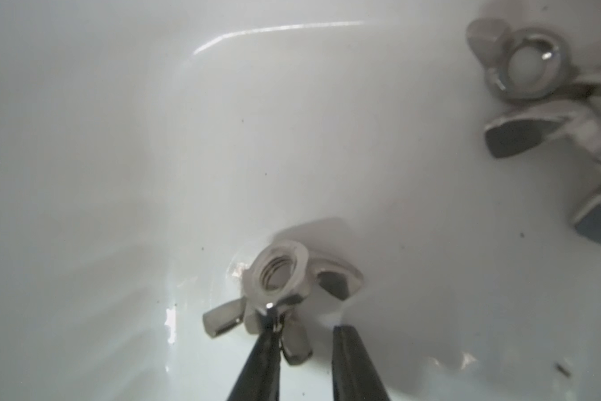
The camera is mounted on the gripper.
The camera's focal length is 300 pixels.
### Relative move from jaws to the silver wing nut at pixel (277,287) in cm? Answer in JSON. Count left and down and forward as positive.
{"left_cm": 0.3, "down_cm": -1.2, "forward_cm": 0.8}

